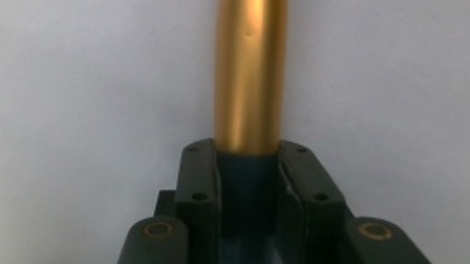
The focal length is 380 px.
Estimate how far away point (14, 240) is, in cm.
11.6
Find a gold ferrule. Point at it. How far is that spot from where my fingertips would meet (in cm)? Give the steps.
Where the fingertips would meet: at (239, 169), depth ≈ 11.2 cm
Gold ferrule: at (253, 4), depth ≈ 7.3 cm
Forward = object depth − fingertip depth = 7.3 − 11.2 = -3.9 cm
Right of the fingertips ≈ 0.0 cm
Down from the fingertips ≈ -3.5 cm
Straight-line distance = √(forward² + right² + down²) = √((-3.9)² + 0.0² + (-3.5)²) = 5.2 cm
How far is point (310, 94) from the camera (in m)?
0.106
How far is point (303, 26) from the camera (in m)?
0.104
